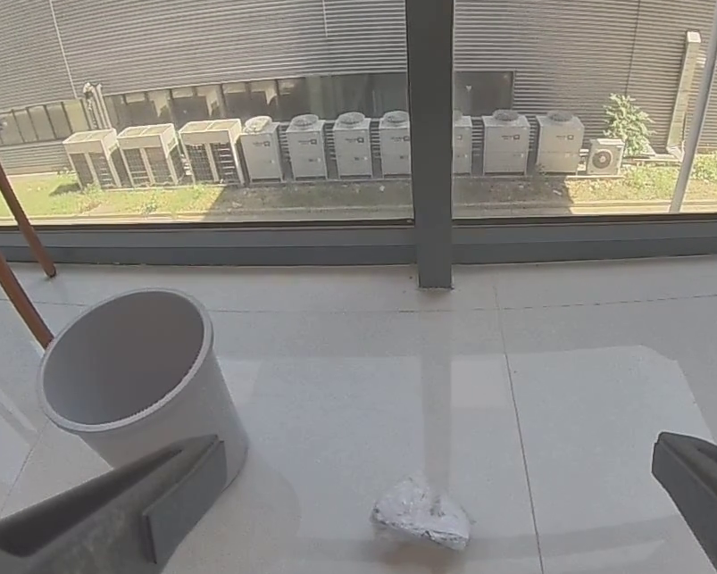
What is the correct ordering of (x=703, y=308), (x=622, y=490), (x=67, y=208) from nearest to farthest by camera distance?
(x=622, y=490), (x=703, y=308), (x=67, y=208)

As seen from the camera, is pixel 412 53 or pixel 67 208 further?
pixel 67 208

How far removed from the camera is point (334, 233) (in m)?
0.976

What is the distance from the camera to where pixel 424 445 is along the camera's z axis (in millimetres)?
654

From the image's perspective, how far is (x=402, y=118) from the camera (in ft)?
2.799

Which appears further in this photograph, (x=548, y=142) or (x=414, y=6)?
(x=548, y=142)

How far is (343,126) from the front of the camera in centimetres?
88.7

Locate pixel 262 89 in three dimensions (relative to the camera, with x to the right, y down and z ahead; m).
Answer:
(-0.199, -0.382, 0.867)

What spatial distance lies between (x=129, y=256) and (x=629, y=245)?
3.653 feet

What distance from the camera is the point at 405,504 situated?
1.773 ft

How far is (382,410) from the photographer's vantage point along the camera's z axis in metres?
0.710

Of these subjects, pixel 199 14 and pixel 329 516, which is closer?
pixel 329 516

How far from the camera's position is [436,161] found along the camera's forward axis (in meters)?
0.705

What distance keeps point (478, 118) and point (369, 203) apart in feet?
0.970

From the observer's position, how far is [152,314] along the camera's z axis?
62.4 cm

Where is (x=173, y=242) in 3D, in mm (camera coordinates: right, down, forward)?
(-414, -91, 1020)

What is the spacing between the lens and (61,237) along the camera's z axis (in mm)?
1087

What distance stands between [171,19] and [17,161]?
2.031 feet

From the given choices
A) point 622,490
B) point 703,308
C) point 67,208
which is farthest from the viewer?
point 67,208

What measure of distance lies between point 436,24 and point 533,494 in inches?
25.73

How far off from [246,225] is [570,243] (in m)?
0.704

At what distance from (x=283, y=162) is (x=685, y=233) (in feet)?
2.911

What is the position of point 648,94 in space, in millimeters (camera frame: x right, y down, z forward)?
(561, -368, 737)
